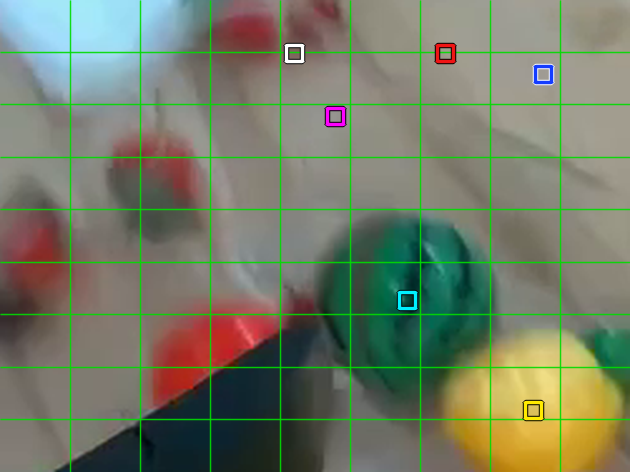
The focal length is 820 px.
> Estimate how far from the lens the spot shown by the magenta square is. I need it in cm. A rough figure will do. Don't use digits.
thirty-seven centimetres
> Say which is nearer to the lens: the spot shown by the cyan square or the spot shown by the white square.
the spot shown by the cyan square
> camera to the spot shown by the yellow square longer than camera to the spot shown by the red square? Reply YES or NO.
NO
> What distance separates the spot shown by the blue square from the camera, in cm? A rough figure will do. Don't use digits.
thirty-six centimetres
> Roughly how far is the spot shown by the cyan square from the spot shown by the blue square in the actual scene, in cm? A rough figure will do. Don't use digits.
fifteen centimetres
